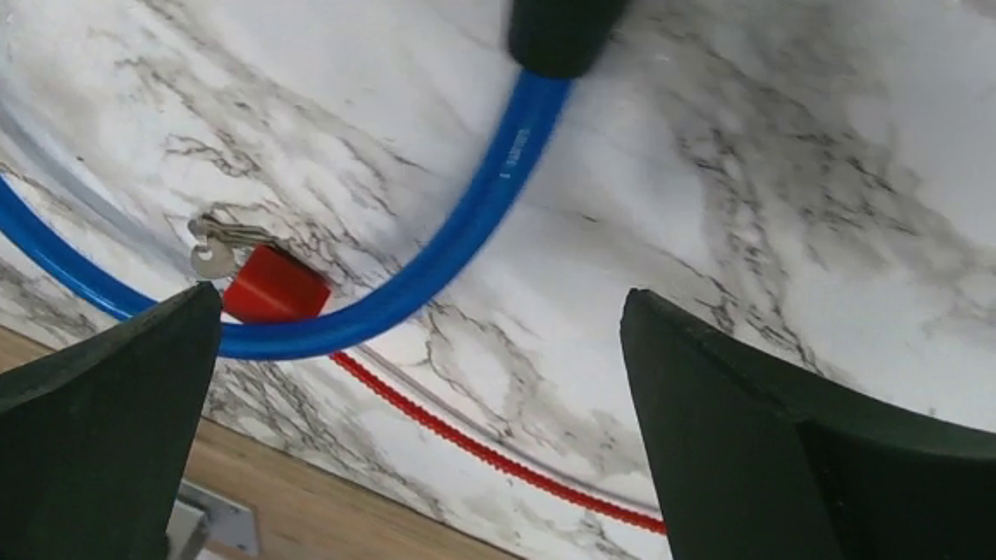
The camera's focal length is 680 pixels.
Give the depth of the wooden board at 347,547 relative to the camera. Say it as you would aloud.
three hundred ninety-nine millimetres
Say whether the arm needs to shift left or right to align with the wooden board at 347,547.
left
